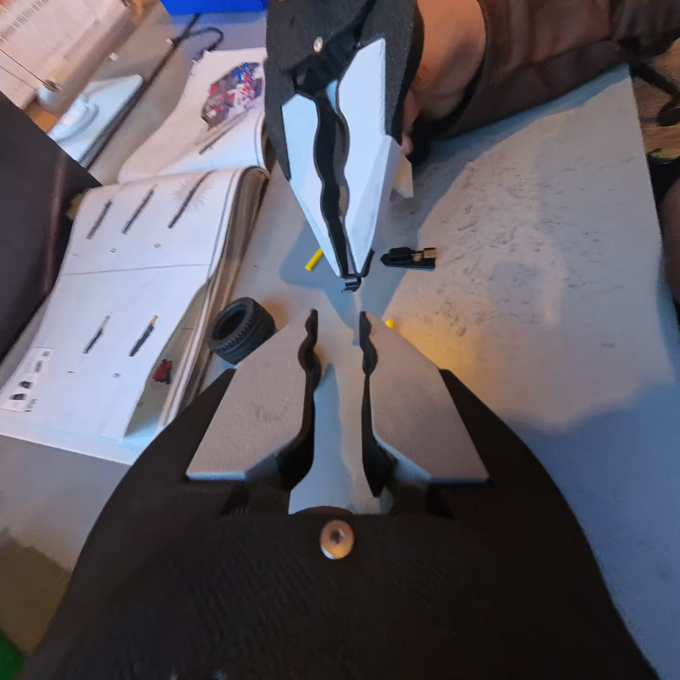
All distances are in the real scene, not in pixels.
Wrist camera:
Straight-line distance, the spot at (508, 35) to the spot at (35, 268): 44.7 cm.
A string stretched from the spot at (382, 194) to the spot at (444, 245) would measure 8.0 cm.
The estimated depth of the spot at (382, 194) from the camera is 14.3 cm.
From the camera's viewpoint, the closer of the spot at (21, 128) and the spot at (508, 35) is the spot at (508, 35).
